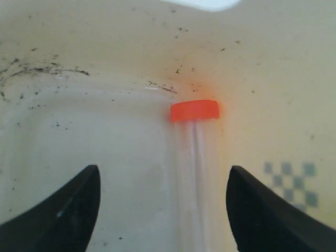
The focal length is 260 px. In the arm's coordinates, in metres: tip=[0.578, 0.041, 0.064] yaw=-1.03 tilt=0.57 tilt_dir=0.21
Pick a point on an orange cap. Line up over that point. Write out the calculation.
Orange cap: pixel (194, 110)
Where the gripper would land: (148, 177)
Offset right in the image ≈ 0.029 m
Offset up in the image ≈ 0.047 m
Image right, in the arm's axes = (cos(yaw), sin(yaw)) = (cos(-1.03), sin(-1.03)) = (0.515, -0.857)
Image up, in the arm's axes = (-sin(yaw), cos(yaw)) = (0.857, 0.515)
Move = offset right * image right + offset up * image up = 0.029 * (0.515, -0.857) + 0.047 * (0.857, 0.515) = (0.055, -0.001) m
Target = tip + move = (0.578, 0.041) + (0.055, -0.001) = (0.633, 0.040) m
Distance to move = sqrt(0.055^2 + (-0.001)^2) = 0.055 m
Lined up to begin with (within 0.02 m)? 0.055 >= 0.02, so no
